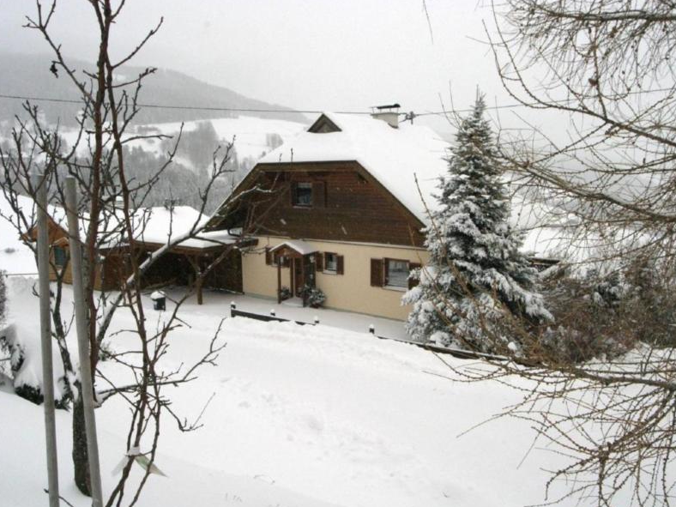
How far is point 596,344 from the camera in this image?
3.54m

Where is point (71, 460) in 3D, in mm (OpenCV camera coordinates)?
(-2716, 2109, 4575)

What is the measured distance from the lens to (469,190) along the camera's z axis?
37.8 ft

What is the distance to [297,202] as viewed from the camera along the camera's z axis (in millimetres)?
17218

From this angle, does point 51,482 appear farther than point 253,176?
No

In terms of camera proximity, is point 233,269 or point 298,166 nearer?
point 298,166

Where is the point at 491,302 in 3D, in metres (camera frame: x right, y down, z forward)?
(3.55, 1.13, 10.41)

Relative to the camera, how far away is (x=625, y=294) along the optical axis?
3.89 m

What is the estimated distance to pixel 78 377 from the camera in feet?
11.9

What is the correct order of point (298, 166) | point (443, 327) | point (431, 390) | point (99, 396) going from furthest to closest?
point (298, 166), point (443, 327), point (431, 390), point (99, 396)

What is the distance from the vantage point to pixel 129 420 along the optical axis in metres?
6.90

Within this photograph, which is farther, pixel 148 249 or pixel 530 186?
pixel 148 249

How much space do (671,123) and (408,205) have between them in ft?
36.5

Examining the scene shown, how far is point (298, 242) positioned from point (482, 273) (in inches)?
298

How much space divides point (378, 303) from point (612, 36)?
1311 centimetres

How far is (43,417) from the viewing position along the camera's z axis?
5.55 metres

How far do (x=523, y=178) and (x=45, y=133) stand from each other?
295cm

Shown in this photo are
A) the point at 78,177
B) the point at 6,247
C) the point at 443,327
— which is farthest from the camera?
the point at 6,247

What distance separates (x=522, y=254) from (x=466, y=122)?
9488mm

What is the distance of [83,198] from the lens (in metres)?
3.22

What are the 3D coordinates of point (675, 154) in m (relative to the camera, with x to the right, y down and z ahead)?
(2.05, -0.60, 2.73)

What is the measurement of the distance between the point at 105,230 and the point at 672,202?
367cm

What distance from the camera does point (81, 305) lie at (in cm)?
236
